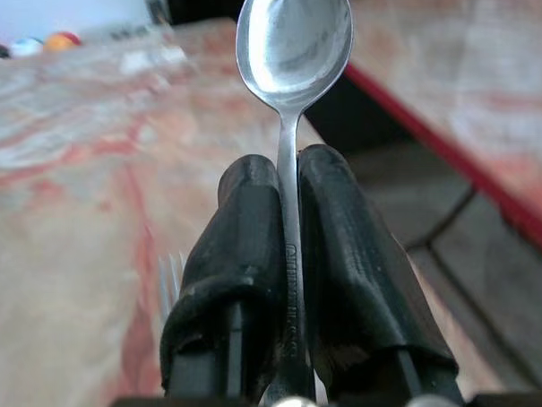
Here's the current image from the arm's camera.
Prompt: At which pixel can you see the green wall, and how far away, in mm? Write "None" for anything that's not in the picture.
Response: None

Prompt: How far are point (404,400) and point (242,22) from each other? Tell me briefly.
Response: 122 mm or so.

